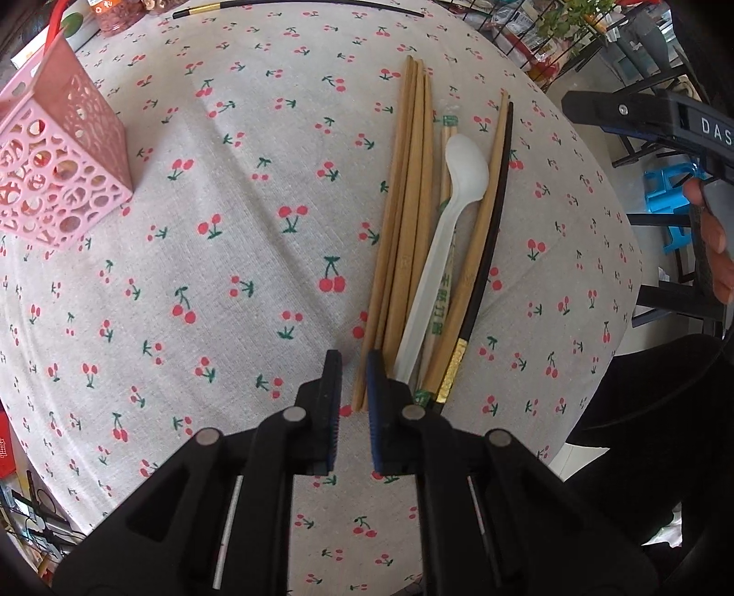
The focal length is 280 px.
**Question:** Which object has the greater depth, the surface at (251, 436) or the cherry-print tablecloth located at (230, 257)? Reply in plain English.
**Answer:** Between the cherry-print tablecloth located at (230, 257) and the surface at (251, 436), the one that lies farther from the camera is the cherry-print tablecloth located at (230, 257).

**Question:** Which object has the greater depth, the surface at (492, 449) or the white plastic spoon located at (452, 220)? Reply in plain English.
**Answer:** Between the white plastic spoon located at (452, 220) and the surface at (492, 449), the one that lies farther from the camera is the white plastic spoon located at (452, 220).

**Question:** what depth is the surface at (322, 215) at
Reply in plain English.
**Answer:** In camera coordinates, the surface at (322, 215) has a depth of 13.5 cm.

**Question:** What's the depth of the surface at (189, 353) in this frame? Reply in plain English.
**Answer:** Judging by eye, the surface at (189, 353) is 11.6 cm from the camera.

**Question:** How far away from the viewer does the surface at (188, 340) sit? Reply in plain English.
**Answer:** Relative to the camera, the surface at (188, 340) sits at a depth of 11.7 cm.

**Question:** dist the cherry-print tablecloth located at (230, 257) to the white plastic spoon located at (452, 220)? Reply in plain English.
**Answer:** distance from the cherry-print tablecloth located at (230, 257) to the white plastic spoon located at (452, 220) is roughly 11.2 cm

